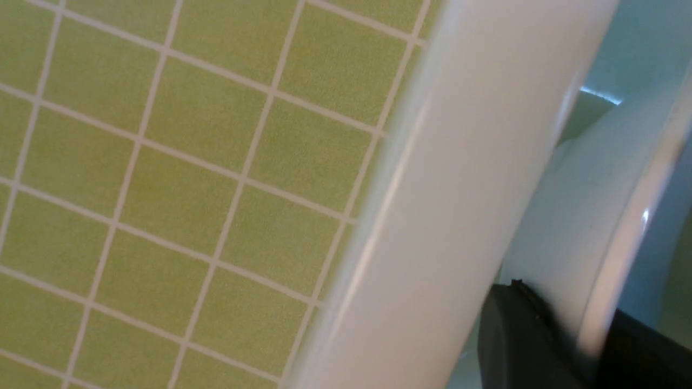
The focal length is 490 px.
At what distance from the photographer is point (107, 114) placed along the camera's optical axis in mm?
201

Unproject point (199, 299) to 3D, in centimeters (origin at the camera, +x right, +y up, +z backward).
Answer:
(-6.4, -4.2, -21.0)

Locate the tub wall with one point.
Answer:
[459,189]

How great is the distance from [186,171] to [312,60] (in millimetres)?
69

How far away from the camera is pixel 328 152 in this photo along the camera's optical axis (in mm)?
196

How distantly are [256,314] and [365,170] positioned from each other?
0.255 feet

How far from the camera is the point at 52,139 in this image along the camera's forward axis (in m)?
0.204

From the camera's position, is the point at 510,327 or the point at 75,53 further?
the point at 75,53

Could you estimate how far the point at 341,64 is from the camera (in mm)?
190

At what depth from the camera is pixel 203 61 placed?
0.637ft

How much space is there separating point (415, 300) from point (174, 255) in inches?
5.34

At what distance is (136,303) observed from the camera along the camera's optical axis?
8.36 inches

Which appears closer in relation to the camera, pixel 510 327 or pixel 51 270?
pixel 510 327

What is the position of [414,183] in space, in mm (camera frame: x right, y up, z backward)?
(14, 4, -101)

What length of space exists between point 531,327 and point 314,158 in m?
0.120

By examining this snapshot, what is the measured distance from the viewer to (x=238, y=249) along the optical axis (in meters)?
0.205

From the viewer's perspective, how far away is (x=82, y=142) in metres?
0.204

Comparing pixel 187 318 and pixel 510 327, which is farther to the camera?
pixel 187 318
